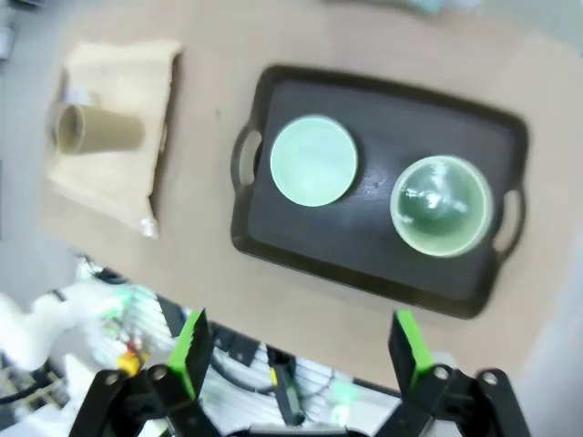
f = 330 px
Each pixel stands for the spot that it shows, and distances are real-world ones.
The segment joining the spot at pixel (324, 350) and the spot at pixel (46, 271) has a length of 2507 millimetres.
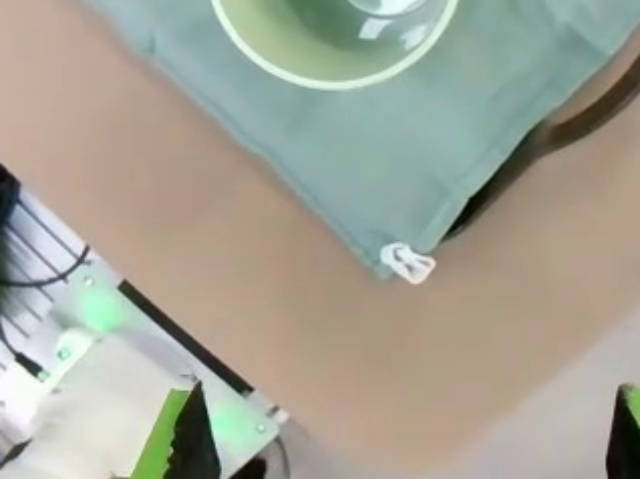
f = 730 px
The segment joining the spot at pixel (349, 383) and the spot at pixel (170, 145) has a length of 193 millimetres.
